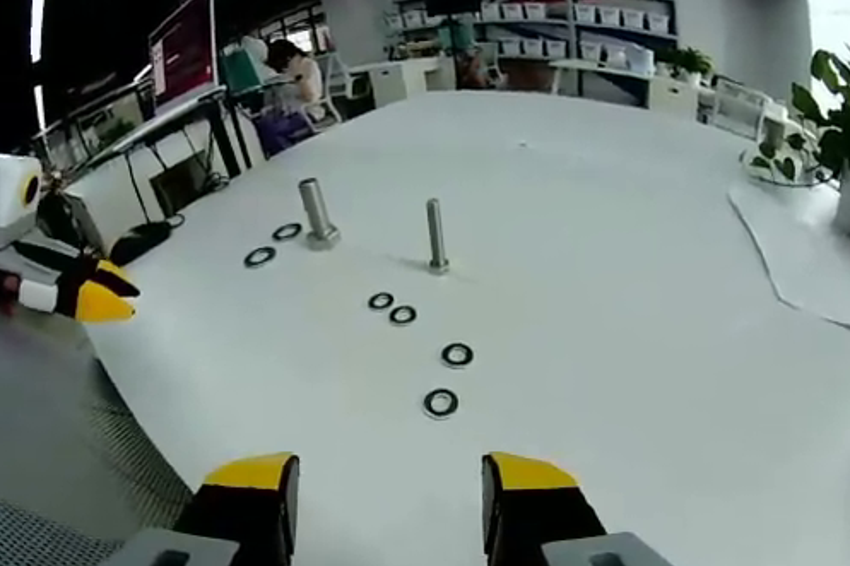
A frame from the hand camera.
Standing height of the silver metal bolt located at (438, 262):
2.1 inches
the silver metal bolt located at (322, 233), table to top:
2.5 inches
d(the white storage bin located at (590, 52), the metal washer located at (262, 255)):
199.5 inches
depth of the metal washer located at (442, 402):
7.7 inches
